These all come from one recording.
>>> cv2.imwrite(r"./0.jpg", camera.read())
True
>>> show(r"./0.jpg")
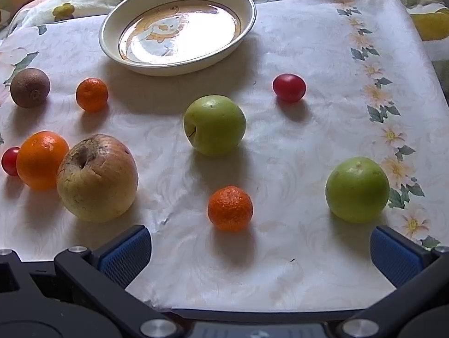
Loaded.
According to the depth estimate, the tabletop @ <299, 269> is 255mm from the camera.
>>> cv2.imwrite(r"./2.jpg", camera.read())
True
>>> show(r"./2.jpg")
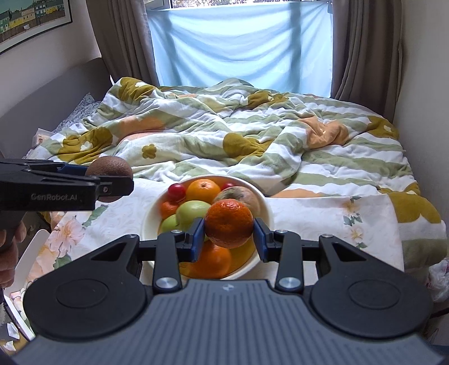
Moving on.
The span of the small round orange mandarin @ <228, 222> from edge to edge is 30mm.
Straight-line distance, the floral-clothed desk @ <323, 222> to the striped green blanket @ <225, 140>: 508mm.
